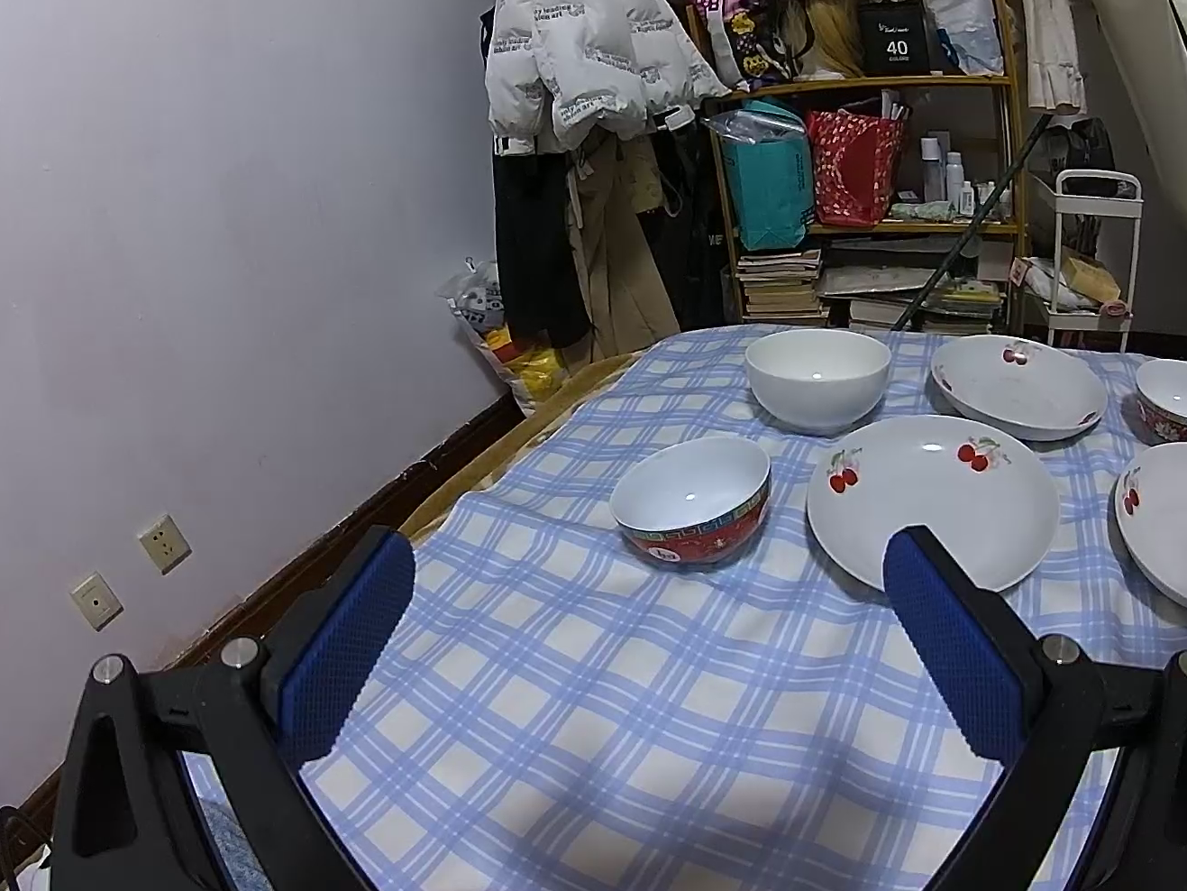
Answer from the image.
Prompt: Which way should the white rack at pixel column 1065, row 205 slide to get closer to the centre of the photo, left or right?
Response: left

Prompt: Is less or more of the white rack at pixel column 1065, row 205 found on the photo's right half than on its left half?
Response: more

